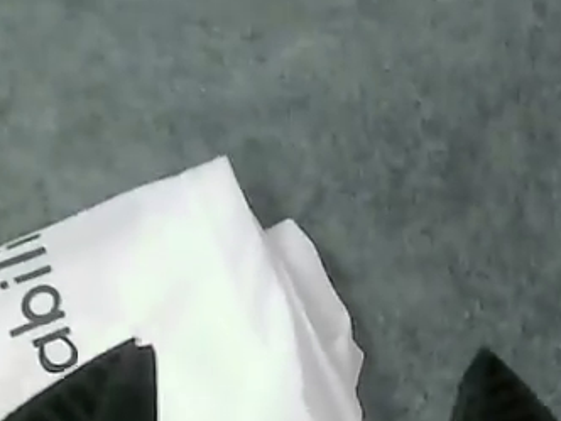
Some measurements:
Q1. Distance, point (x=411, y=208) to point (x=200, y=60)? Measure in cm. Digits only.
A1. 9.2

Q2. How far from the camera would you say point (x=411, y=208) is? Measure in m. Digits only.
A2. 0.276

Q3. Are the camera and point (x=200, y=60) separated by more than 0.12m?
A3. Yes

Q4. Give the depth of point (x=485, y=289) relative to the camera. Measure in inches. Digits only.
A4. 10.7

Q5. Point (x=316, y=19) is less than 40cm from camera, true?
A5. Yes

